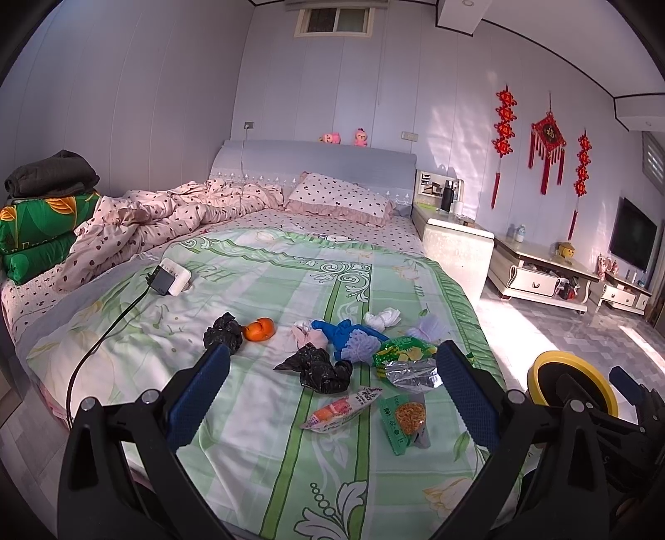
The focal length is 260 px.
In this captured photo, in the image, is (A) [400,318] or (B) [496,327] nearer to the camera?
(A) [400,318]

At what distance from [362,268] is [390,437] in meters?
0.602

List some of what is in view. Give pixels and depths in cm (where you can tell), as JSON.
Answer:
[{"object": "low TV cabinet", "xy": [540, 270], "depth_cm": 178.5}, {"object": "sausage wrapper", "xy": [341, 411], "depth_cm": 28.1}, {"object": "blue wrapper", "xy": [344, 332]}, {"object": "green noodle packet", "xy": [405, 419], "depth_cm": 27.6}, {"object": "pink dotted duvet", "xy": [166, 212], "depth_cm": 113.1}, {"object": "orange peel", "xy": [259, 327], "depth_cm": 45.8}]

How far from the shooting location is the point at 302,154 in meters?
2.201

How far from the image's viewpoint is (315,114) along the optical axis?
227.0cm

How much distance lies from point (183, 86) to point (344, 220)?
6.222 feet

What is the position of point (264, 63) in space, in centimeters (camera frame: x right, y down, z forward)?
(-78.3, -233.2, 211.1)

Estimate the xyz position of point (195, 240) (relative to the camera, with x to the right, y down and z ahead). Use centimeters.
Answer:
(-53.3, -11.4, 88.2)

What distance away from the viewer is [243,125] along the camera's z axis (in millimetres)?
2430

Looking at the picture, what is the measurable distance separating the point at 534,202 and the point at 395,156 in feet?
5.463

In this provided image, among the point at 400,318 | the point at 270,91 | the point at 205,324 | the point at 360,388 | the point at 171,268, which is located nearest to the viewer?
the point at 360,388

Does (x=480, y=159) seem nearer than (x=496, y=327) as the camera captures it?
No

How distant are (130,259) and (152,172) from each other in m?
1.291

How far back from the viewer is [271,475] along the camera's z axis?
0.695 ft

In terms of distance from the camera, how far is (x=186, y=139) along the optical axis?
71.92 inches

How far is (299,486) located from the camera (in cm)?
20.2

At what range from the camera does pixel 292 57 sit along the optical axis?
2.049 meters

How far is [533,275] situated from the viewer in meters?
1.742
